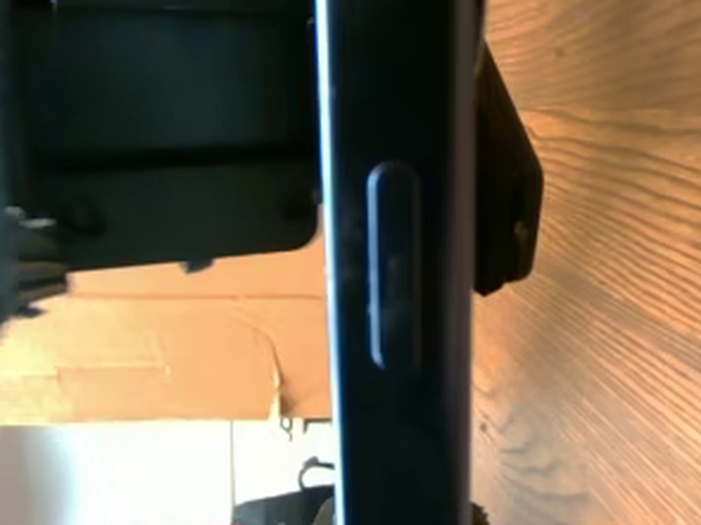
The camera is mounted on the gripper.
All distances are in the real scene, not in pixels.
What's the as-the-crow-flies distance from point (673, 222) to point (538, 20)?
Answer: 16.0 centimeters.
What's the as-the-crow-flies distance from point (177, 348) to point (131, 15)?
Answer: 89.2 centimeters.
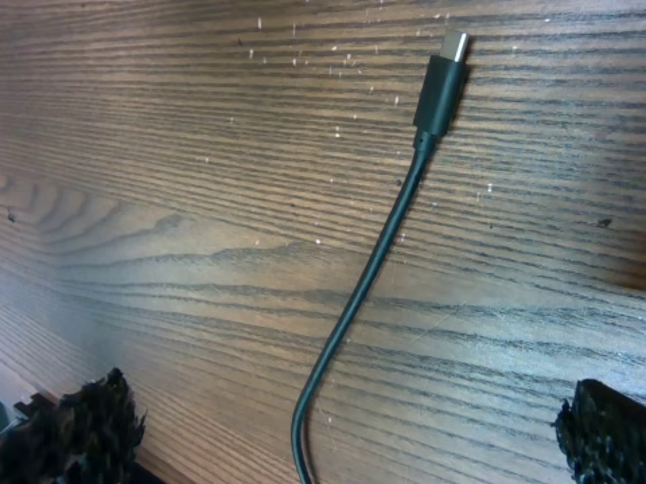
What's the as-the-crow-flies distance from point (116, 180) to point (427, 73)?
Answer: 18.2 centimeters.
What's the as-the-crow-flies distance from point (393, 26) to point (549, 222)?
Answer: 7.3 centimeters.
